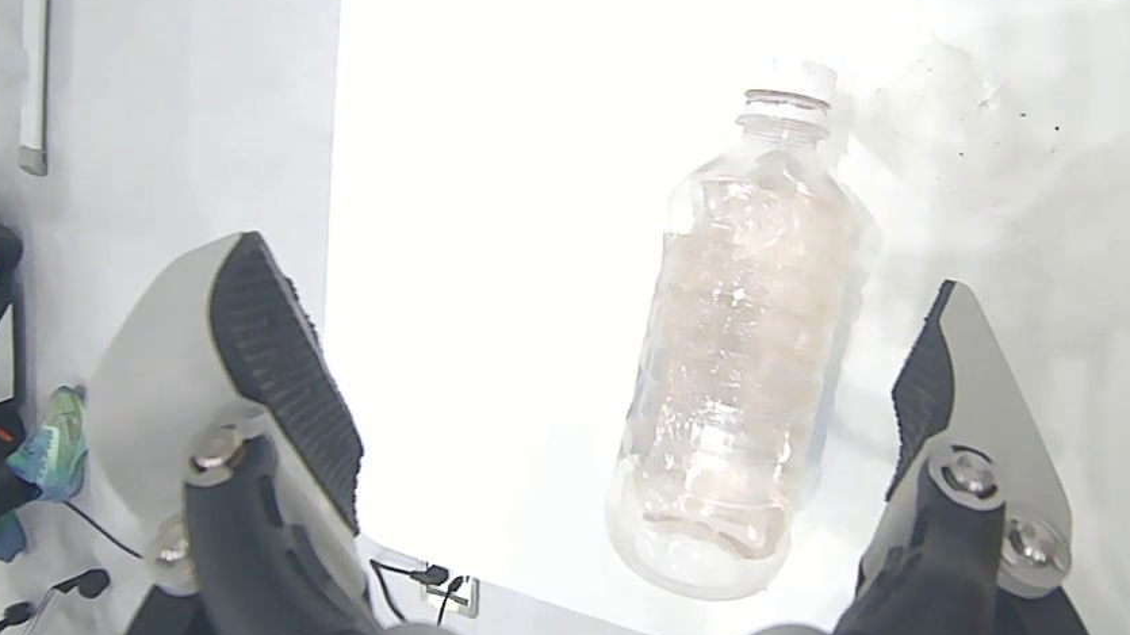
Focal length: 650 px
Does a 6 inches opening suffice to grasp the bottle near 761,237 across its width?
Yes.
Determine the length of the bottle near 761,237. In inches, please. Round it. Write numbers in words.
Seven inches.
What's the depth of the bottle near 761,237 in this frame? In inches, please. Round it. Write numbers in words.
Eight inches.
